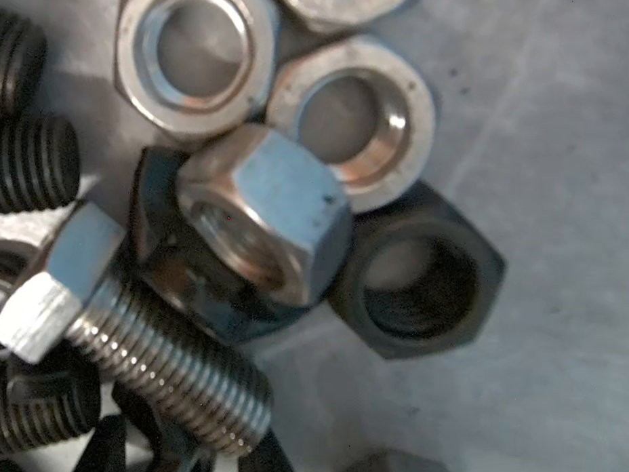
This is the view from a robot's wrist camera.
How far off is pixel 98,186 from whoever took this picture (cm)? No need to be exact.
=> 8
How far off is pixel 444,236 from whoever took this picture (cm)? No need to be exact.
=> 8
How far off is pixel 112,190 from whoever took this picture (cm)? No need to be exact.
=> 8
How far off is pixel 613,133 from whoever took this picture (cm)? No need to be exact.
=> 9
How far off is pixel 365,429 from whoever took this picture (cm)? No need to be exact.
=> 11
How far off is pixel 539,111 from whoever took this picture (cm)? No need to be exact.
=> 9
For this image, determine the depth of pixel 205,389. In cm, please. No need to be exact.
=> 8
